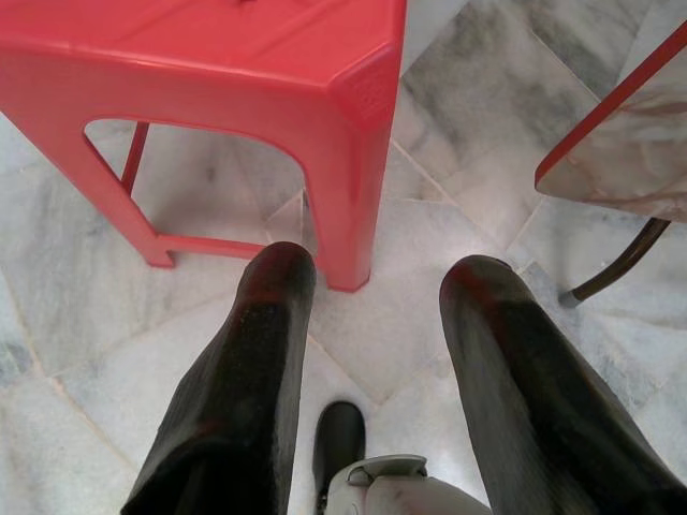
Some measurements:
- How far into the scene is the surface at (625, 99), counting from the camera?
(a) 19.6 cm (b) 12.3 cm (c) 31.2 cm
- (c) 31.2 cm
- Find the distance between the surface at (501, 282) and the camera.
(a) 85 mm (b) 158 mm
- (a) 85 mm
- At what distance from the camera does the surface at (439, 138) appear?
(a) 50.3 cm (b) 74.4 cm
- (b) 74.4 cm
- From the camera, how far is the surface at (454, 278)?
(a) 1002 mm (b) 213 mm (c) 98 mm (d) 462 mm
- (c) 98 mm
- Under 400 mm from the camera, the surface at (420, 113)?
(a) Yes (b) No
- (b) No
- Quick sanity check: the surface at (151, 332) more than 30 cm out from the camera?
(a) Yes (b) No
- (a) Yes
